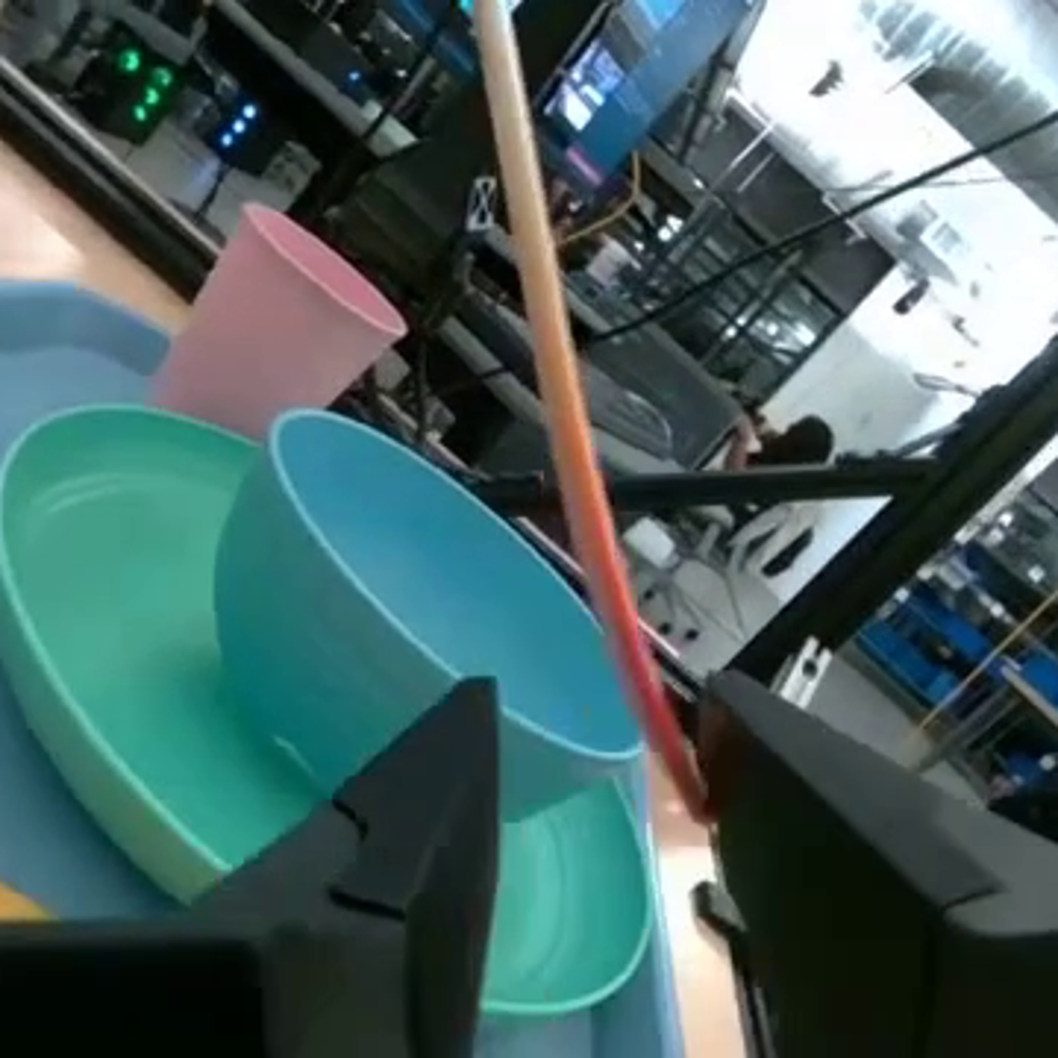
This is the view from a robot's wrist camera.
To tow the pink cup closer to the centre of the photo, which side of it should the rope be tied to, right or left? right
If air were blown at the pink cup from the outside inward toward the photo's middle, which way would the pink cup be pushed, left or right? right
